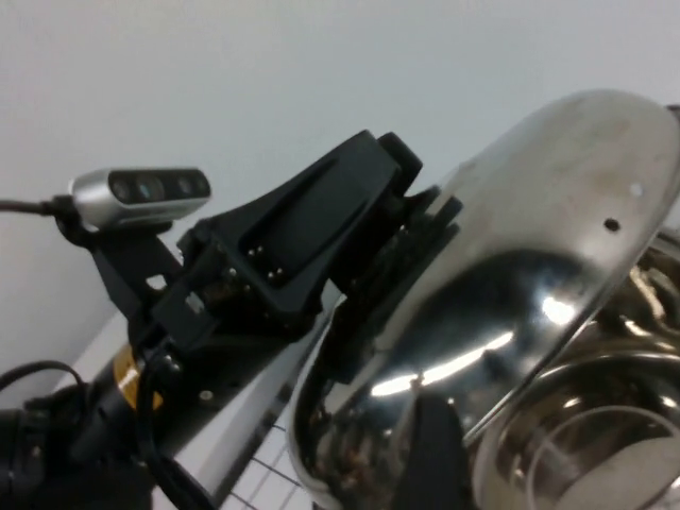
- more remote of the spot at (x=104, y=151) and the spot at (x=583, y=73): spot at (x=104, y=151)
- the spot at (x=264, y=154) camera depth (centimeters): 77.4
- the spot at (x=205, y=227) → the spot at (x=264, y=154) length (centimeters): 54.8
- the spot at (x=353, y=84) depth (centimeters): 58.5
